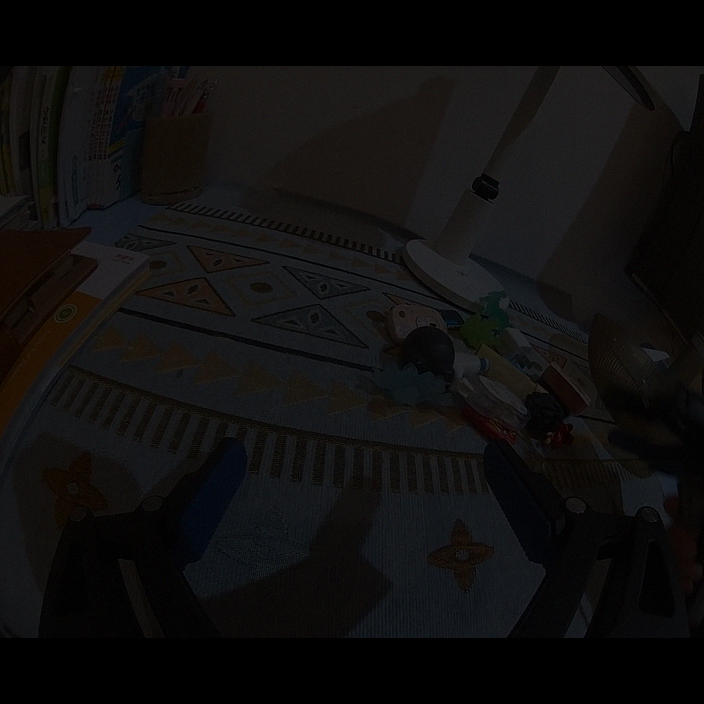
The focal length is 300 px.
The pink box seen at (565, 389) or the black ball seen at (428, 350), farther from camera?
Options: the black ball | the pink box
the pink box

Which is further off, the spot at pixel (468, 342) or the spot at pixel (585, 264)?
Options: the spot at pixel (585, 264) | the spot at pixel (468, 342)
the spot at pixel (585, 264)

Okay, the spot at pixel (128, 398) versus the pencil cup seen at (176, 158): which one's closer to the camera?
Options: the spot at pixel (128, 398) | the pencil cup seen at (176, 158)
the spot at pixel (128, 398)

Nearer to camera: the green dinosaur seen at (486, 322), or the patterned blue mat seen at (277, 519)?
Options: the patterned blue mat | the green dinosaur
the patterned blue mat

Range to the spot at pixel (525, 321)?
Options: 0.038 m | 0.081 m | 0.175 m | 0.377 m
0.377 m

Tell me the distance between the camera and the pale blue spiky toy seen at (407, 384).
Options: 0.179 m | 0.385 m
0.179 m

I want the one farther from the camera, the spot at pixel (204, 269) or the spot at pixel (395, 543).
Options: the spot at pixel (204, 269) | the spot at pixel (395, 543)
the spot at pixel (204, 269)

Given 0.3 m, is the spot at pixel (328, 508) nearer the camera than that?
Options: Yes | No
Yes

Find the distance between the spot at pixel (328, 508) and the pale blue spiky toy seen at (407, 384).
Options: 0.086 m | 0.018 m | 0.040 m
0.086 m

